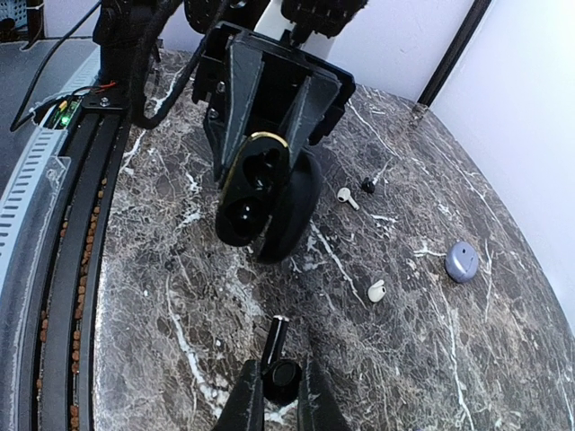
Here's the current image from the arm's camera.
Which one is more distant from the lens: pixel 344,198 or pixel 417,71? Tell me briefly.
Pixel 417,71 is farther.

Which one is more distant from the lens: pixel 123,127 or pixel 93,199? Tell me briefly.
Pixel 123,127 is farther.

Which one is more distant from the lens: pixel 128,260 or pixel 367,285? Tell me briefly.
Pixel 367,285 is farther.

